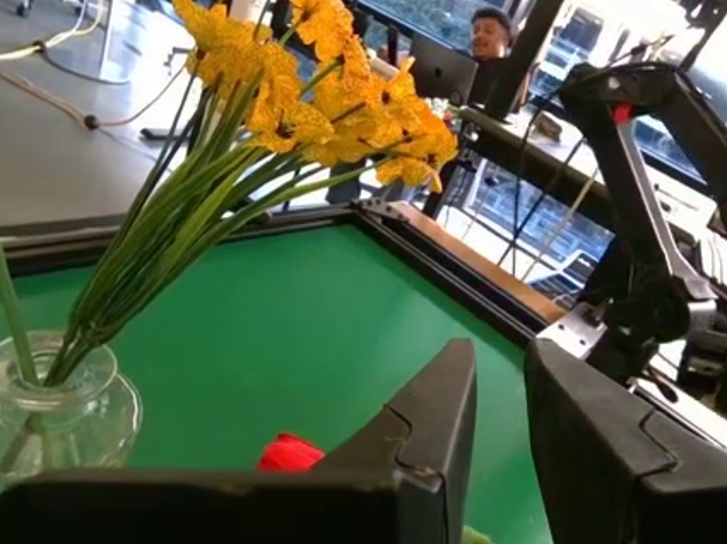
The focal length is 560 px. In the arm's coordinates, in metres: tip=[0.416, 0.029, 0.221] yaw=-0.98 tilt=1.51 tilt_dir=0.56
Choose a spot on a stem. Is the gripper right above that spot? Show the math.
Stem: pixel (9, 298)
Where the gripper would land: below the picture
Error right in the picture ≈ -0.146 m
Error up in the picture ≈ 0.099 m
Picture right, in the arm's axes = (cos(yaw), sin(yaw)) = (cos(-0.98), sin(-0.98)) = (0.557, -0.830)
Picture up, in the arm's axes = (-sin(yaw), cos(yaw)) = (0.830, 0.557)
Move = error right * picture right + error up * picture up = -0.146 * (0.557, -0.830) + 0.099 * (0.830, 0.557) = (0.001, 0.176) m
New position = tip + move = (0.416, 0.029) + (0.001, 0.176) = (0.417, 0.205) m
Distance to move = sqrt(0.001^2 + 0.176^2) = 0.176 m
Lined up (within 0.02 m)? 0.176 >= 0.02, so no
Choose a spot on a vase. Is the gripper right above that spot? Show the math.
Vase: pixel (16, 430)
Where the gripper would land: below the picture
Error right in the picture ≈ -0.123 m
Error up in the picture ≈ 0.077 m
Picture right, in the arm's axes = (cos(yaw), sin(yaw)) = (cos(-0.98), sin(-0.98)) = (0.557, -0.830)
Picture up, in the arm's axes = (-sin(yaw), cos(yaw)) = (0.830, 0.557)
Move = error right * picture right + error up * picture up = -0.123 * (0.557, -0.830) + 0.077 * (0.830, 0.557) = (-0.005, 0.145) m
New position = tip + move = (0.416, 0.029) + (-0.005, 0.145) = (0.411, 0.174) m
Distance to move = sqrt((-0.005)^2 + 0.145^2) = 0.145 m
Lined up (within 0.02 m)? 0.145 >= 0.02, so no
